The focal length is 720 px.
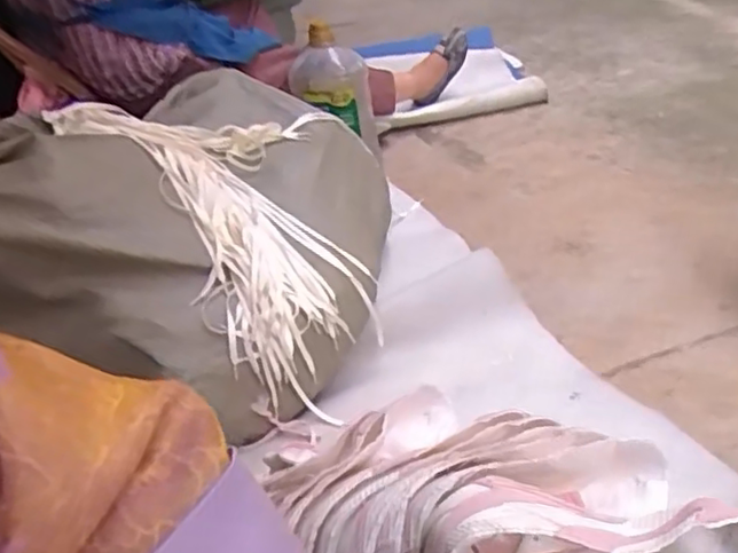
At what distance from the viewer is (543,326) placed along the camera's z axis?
45.51 inches

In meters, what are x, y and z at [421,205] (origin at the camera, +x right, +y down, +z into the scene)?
(0.119, -0.148, 1.529)

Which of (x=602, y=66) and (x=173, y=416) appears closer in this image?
(x=173, y=416)

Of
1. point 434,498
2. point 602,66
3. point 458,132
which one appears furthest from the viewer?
point 602,66

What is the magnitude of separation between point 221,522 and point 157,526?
0.02m

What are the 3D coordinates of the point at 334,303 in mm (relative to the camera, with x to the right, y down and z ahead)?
(-41, 40, 1040)

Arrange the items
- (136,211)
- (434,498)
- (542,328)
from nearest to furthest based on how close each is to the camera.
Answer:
(434,498) < (136,211) < (542,328)

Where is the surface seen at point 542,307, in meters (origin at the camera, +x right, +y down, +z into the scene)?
(0.299, 0.053, 1.191)

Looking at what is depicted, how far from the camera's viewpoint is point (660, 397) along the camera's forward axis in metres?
0.93

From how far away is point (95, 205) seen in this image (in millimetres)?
995

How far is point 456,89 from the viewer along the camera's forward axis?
2019 millimetres

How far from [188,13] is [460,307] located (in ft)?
2.42

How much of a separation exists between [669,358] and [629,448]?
515mm

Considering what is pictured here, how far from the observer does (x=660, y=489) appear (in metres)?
0.55

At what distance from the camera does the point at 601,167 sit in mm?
1537

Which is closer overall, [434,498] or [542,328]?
[434,498]

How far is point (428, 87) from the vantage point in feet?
6.33

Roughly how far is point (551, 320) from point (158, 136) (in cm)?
64.9

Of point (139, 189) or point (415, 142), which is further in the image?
point (415, 142)

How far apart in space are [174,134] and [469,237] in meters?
0.56

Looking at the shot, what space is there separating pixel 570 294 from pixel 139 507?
101.5 centimetres

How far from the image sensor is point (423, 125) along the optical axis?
1.83 m

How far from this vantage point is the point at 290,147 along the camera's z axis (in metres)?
1.18
